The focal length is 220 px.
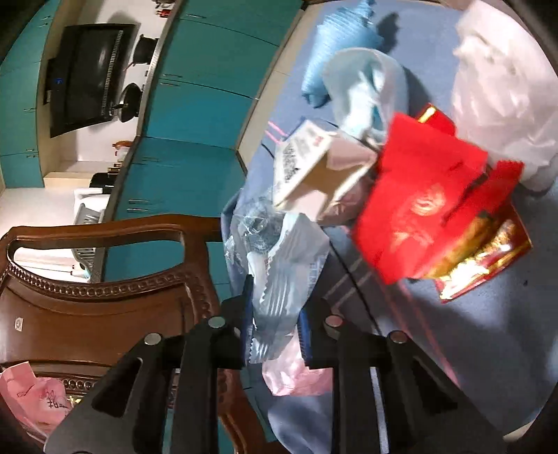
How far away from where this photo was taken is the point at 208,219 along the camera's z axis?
0.363 metres

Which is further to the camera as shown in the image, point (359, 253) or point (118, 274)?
point (118, 274)

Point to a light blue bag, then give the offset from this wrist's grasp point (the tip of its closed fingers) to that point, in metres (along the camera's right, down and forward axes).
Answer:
(366,87), offset (0.052, -0.118, -0.031)

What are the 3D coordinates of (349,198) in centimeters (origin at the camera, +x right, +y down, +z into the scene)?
(3.2, -1.2, 8.9)

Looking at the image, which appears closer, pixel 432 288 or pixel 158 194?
pixel 432 288

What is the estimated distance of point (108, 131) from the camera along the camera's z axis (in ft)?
4.464

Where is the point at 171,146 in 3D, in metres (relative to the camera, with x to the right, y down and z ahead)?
(-0.687, -0.524, 1.220)

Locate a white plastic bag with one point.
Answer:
[502, 87]

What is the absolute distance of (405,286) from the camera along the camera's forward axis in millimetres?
118

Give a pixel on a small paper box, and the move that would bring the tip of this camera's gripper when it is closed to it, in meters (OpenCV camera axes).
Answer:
(314, 167), offset (0.014, -0.060, -0.045)

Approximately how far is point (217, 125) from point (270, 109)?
412 mm

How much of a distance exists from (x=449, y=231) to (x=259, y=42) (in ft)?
4.950

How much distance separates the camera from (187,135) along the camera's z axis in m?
1.319

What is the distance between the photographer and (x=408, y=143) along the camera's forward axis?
0.246 feet

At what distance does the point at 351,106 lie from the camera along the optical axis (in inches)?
4.48

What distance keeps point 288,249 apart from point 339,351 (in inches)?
1.86

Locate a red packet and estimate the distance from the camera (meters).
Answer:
(418, 206), 0.060 meters

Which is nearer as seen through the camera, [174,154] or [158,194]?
[158,194]

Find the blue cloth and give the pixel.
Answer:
(488, 331)

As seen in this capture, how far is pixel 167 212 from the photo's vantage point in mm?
836

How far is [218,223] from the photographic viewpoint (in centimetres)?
36.6

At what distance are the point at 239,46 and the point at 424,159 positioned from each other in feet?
4.764
